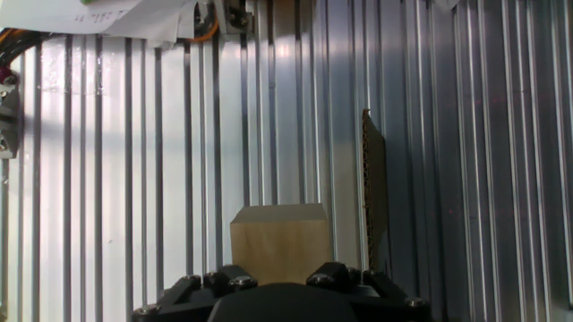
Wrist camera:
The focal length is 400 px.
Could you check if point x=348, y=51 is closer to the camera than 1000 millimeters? Yep.
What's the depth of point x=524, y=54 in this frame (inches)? 24.6 inches.
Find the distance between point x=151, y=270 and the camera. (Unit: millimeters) 554 millimeters.
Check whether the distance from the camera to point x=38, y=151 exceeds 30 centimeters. Yep.
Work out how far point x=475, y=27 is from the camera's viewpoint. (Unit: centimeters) 62.0 centimeters.
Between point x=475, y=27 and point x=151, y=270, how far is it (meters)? 0.593 meters.
